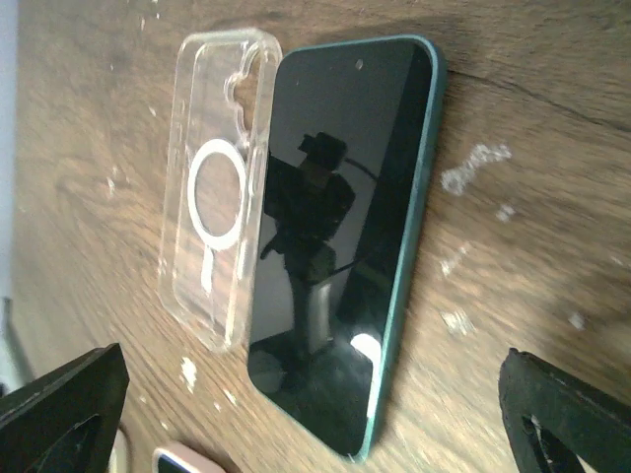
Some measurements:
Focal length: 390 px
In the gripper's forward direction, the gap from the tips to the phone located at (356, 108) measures 6 centimeters.
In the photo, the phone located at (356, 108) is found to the right of the gripper.
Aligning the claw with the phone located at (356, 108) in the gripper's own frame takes 1 centimeter to the right and 6 centimeters up.
